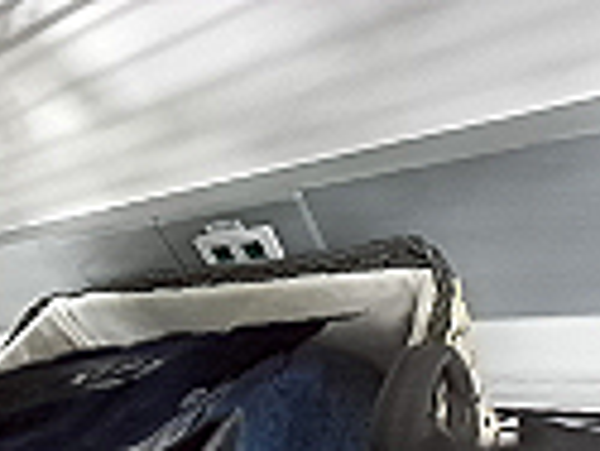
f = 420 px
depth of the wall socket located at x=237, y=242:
29.9 centimeters.
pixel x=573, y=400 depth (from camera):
33.6 centimeters.
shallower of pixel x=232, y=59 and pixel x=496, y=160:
Pixel x=496, y=160.
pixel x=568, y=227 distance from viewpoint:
21.5 centimeters.
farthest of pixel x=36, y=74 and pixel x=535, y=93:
Pixel x=36, y=74.
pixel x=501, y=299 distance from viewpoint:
26.0 centimeters.
